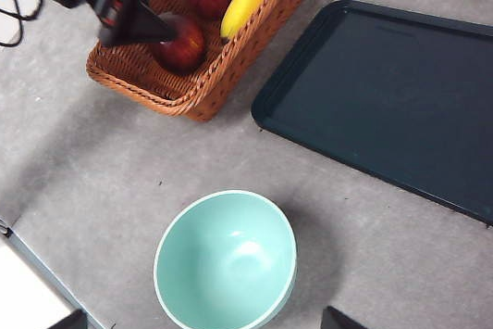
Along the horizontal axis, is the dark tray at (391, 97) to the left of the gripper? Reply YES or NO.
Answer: NO.
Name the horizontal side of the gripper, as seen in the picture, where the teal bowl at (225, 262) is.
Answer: Right.
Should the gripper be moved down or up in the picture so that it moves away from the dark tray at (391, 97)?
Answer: Down.
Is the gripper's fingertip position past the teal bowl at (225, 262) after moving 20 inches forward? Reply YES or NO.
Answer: YES.
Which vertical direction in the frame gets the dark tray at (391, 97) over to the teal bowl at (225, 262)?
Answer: Down.
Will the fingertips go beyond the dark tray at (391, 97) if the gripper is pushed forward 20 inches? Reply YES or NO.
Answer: YES.
